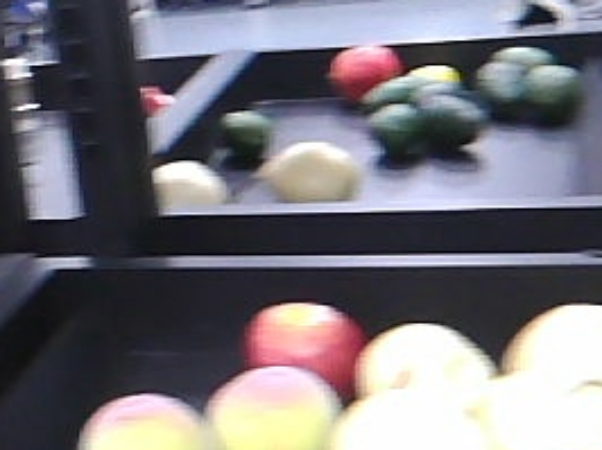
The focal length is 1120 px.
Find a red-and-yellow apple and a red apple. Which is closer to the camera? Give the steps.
Red-and-yellow apple: at (272, 414), depth ≈ 62.8 cm
Red apple: at (317, 338), depth ≈ 70.3 cm
Comparison: 62.8 < 70.3
Closer: red-and-yellow apple
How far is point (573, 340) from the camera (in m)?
0.65
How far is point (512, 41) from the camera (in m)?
1.47
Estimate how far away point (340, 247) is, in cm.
90.1
